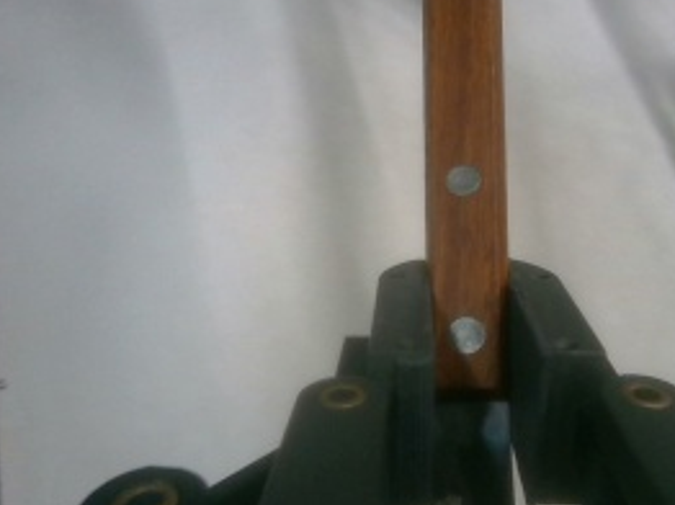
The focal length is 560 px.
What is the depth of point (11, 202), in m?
0.16
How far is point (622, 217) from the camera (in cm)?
18.6
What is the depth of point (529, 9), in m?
0.21
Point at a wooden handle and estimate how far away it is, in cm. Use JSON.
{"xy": [449, 135], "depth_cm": 9.1}
